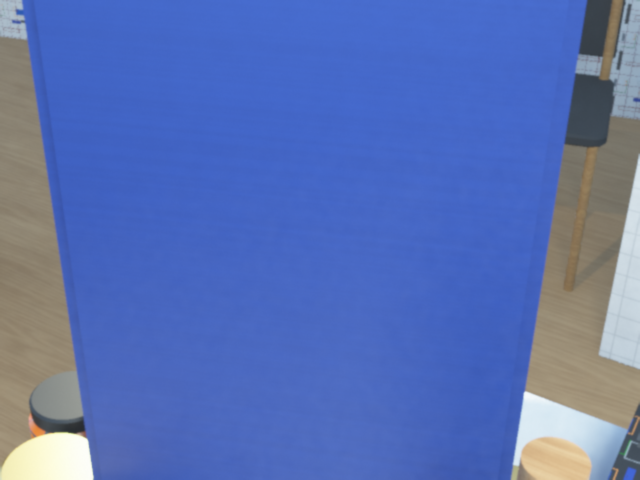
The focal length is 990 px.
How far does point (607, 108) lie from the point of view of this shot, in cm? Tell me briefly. Roughly 256.7 cm from the viewpoint.
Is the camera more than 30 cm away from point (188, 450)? Yes.
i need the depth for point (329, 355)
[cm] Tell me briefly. Roughly 56.2 cm from the viewpoint.
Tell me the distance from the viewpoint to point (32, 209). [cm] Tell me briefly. Roughly 300.0 cm from the viewpoint.
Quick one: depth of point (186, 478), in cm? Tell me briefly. It's 63.5 cm away.
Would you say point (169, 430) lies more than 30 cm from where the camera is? Yes.
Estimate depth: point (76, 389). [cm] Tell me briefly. Maybe 75.0 cm.
